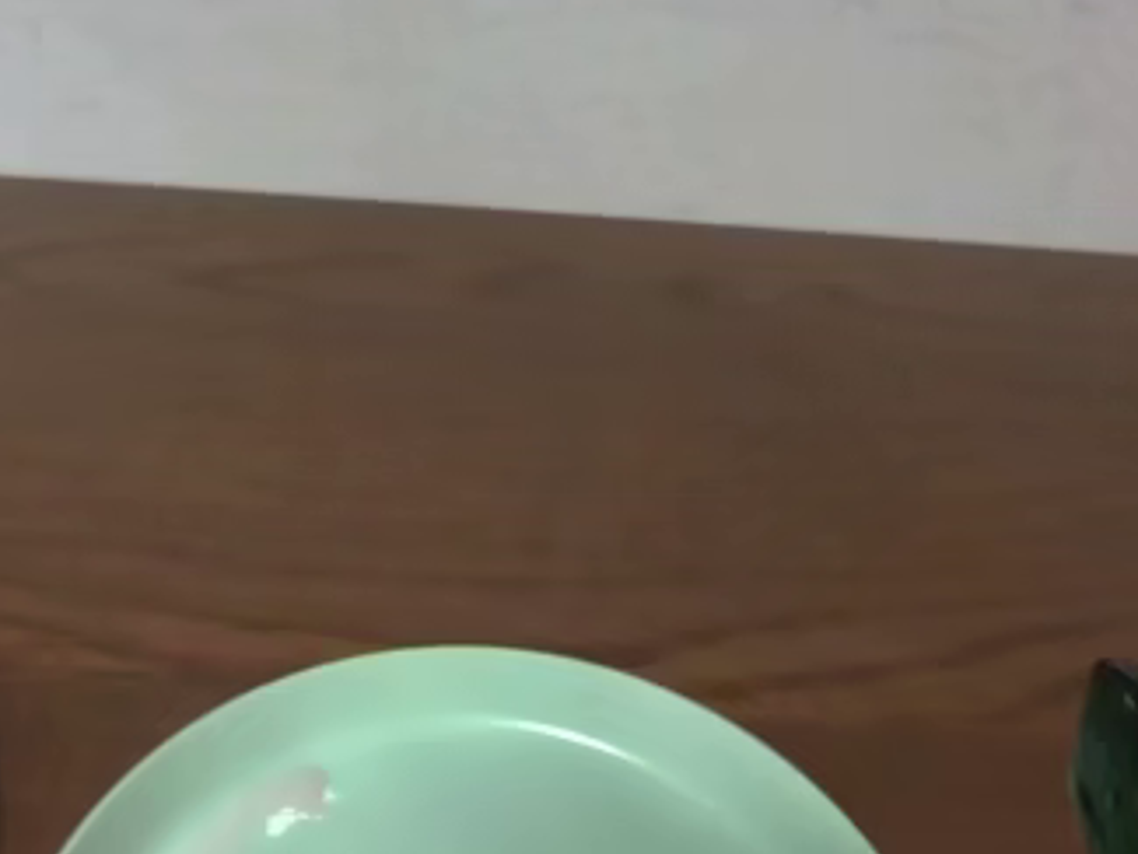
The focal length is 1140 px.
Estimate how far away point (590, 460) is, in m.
0.430
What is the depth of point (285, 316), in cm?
50.9
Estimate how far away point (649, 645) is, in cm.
34.7
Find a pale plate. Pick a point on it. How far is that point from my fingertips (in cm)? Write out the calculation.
Where the fingertips would meet: pixel (477, 776), depth ≈ 9.5 cm
Pale plate: pixel (456, 820), depth ≈ 28.0 cm
Forward = object depth - fingertip depth = 28.0 - 9.5 = 18.5 cm
Right of the fingertips ≈ -0.6 cm
Down from the fingertips ≈ 7.9 cm
Total distance = √(forward² + right² + down²) = √(18.5² + (-0.6)² + 7.9²) = 20.1 cm
